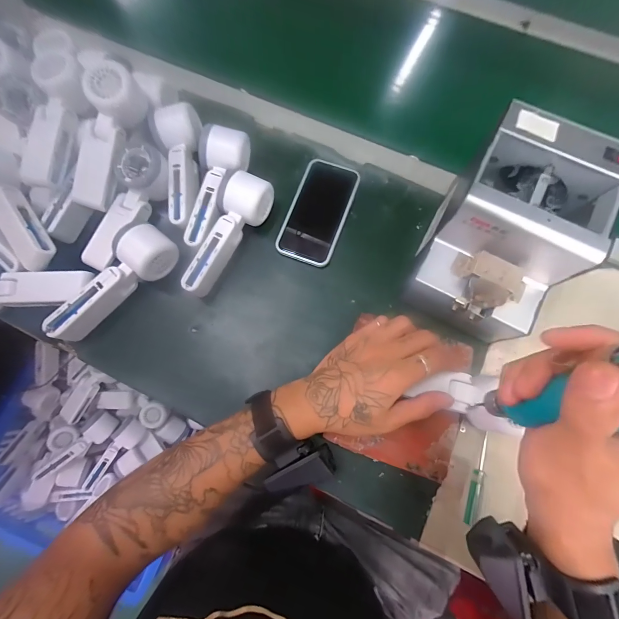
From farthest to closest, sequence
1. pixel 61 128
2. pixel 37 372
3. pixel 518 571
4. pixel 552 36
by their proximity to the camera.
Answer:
pixel 37 372 → pixel 552 36 → pixel 61 128 → pixel 518 571

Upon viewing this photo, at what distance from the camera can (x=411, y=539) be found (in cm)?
33.6

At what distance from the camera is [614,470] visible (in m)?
0.168

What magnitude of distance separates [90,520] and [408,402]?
305 millimetres

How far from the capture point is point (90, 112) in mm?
386

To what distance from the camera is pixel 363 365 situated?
294 mm

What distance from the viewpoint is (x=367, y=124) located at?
3.697ft

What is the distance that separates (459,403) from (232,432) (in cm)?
22.5

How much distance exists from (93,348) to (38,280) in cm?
11.7

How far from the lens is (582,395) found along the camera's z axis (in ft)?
0.505

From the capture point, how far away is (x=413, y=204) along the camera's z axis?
42.3 cm

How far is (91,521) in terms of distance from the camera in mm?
280

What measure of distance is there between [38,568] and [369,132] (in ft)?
4.252

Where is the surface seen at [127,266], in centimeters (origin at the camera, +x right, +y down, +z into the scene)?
(-21.2, -5.0, 36.8)

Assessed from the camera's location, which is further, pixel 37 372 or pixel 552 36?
pixel 37 372

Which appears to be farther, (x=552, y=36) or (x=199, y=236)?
(x=552, y=36)

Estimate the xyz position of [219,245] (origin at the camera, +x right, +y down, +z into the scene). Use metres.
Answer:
(-0.106, -0.075, 0.370)

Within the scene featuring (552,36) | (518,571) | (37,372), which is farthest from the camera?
(37,372)

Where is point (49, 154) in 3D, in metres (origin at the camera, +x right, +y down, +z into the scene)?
(-0.304, -0.181, 0.369)

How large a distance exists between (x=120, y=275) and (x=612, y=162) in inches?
19.34

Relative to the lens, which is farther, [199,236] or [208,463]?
[199,236]

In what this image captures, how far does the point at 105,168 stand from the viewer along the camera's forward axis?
37.0 cm

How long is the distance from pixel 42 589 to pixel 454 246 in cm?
44.8
